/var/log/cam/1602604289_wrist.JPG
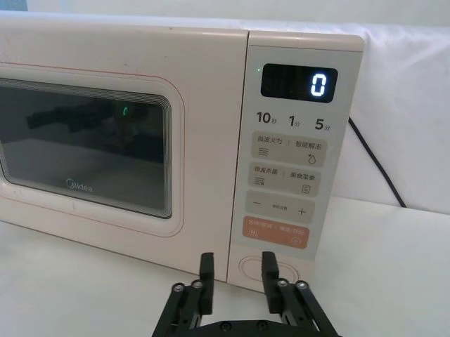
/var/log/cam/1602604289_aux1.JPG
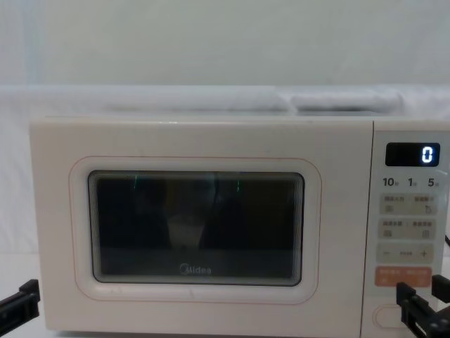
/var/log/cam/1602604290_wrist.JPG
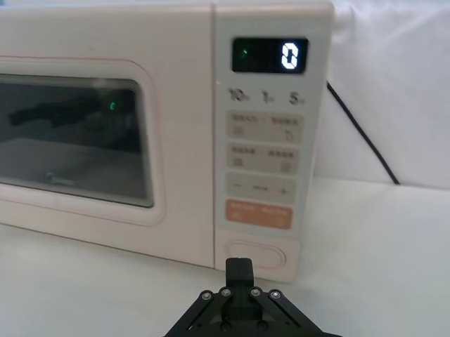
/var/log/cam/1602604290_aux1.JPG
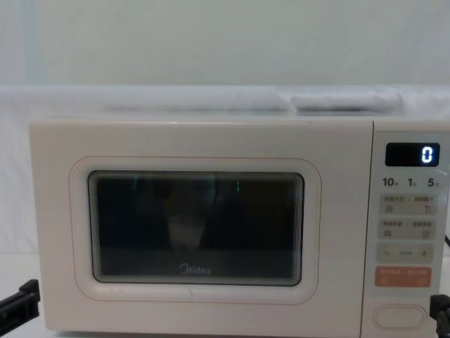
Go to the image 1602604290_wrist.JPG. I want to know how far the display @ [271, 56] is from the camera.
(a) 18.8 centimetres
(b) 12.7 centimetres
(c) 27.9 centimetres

(a) 18.8 centimetres

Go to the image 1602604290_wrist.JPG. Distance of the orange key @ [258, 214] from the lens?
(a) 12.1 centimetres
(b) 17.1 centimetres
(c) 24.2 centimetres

(c) 24.2 centimetres

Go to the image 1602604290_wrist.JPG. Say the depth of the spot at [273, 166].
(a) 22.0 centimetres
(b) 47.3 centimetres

(a) 22.0 centimetres

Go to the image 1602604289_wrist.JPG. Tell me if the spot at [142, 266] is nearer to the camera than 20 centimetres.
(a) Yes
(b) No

(b) No

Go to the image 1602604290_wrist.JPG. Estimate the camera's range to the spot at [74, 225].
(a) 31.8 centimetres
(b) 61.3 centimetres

(a) 31.8 centimetres

